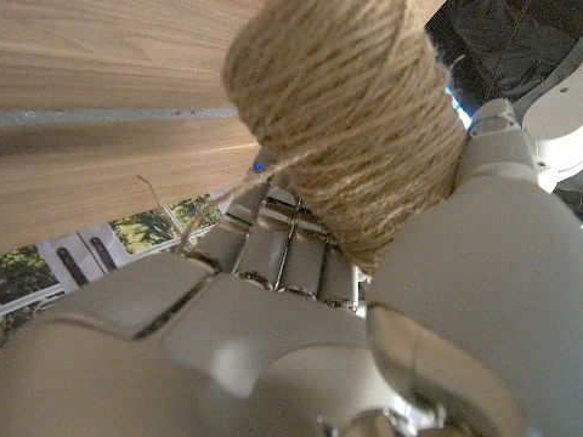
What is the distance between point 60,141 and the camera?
377 millimetres

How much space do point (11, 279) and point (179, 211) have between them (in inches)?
11.06

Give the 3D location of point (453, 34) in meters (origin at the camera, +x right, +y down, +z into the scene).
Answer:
(0.786, -0.822, 1.225)

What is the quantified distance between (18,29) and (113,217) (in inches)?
14.33

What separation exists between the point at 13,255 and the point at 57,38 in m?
0.36

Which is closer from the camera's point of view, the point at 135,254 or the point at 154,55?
the point at 154,55

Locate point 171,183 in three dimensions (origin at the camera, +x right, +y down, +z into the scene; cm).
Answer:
(-24.2, -6.5, 60.8)

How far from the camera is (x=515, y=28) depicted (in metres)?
1.01

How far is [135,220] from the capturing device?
0.61 m

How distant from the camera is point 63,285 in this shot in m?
0.49

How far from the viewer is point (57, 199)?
0.46m

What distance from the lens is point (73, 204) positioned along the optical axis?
0.48 meters

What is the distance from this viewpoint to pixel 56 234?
521mm

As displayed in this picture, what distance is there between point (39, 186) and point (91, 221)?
14.2 cm

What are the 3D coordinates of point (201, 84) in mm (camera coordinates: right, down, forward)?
(-129, -182, 430)

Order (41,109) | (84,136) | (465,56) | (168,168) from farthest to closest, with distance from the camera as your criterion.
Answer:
(465,56), (168,168), (84,136), (41,109)

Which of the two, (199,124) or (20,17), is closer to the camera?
(20,17)

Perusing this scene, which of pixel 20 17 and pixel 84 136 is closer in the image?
pixel 20 17

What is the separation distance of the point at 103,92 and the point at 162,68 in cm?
7.0

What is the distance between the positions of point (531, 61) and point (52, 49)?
149.5 cm

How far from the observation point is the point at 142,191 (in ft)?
1.86

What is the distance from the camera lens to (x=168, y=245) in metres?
0.62

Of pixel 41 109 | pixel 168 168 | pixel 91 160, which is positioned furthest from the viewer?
pixel 168 168
